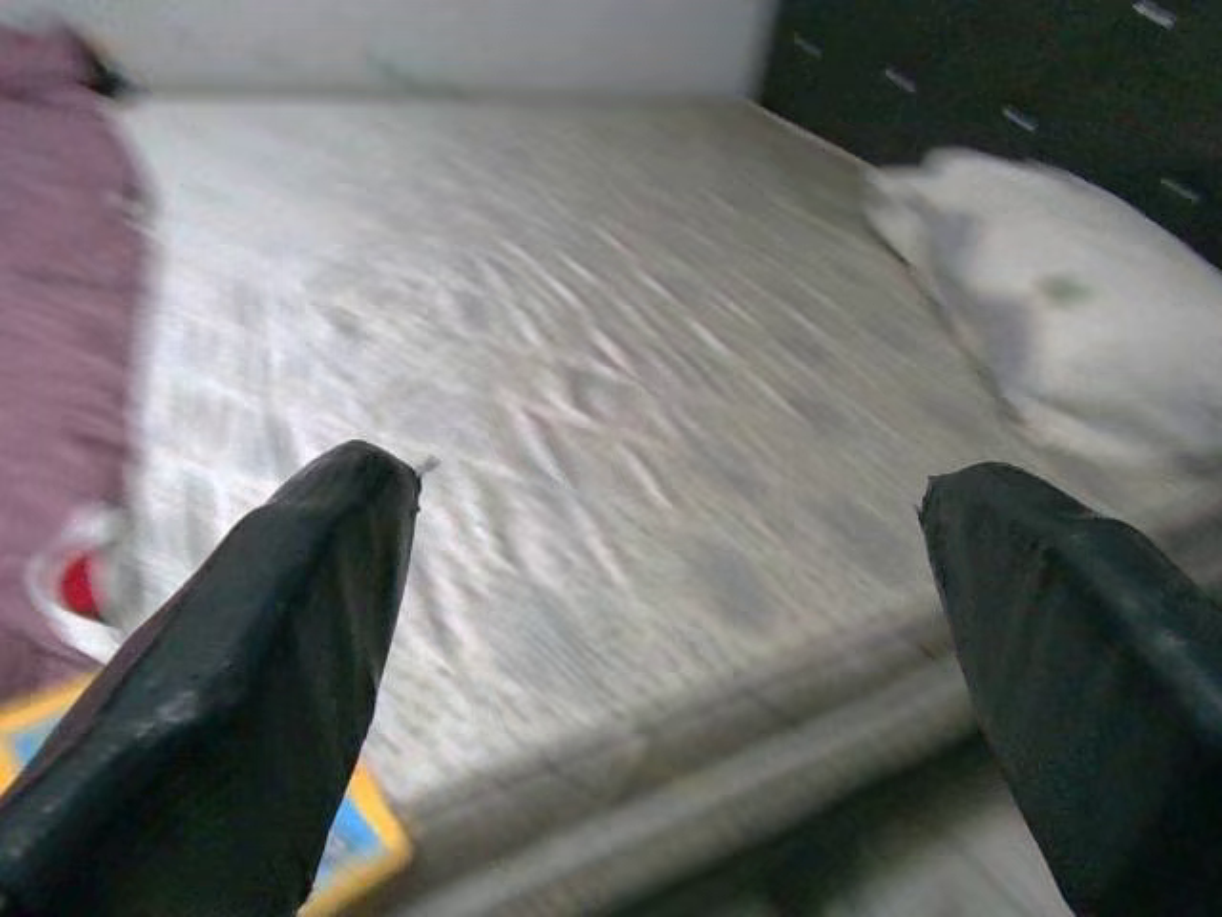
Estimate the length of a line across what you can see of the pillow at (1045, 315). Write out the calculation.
True size ≈ 26.8 cm
Endpoints: (981, 364), (1161, 229)
Size in the image = √((1161 - 981)² + (364 - 229)²) = 225 px
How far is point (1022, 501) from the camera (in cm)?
8.3
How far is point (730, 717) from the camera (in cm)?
52.2
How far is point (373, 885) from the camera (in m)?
0.400
